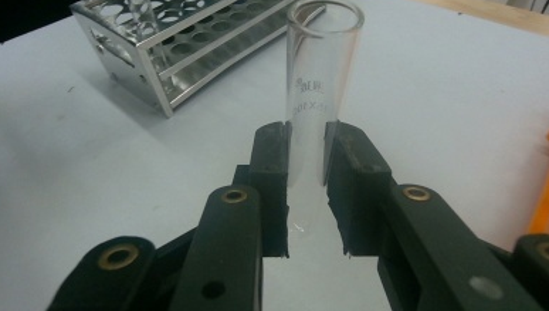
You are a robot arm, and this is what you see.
For this photo, is point x=233, y=200 or point x=492, y=129 closer to the camera?
Answer: point x=233, y=200
need distance point x=372, y=50 to the white worktop at x=444, y=88
Write numbers in words.
Answer: nine centimetres
how far away is the white worktop at x=444, y=88 from the camera in this shot
Write numbers in words.
Answer: twenty-eight centimetres
distance camera point x=54, y=240
Write numbers in words.
Answer: twenty-one centimetres
Which is closest to the camera between point x=3, y=243 and point x=372, y=50?
Answer: point x=3, y=243
Distance, point x=424, y=46 to point x=82, y=6? Write numbers in words.
Answer: thirty-three centimetres
Does point x=424, y=46 sit beyond the 20 centimetres mark from the camera?
Answer: yep
In the actual world, point x=233, y=200 is how far from point x=54, y=240? Write numbers in words.
Answer: twenty centimetres
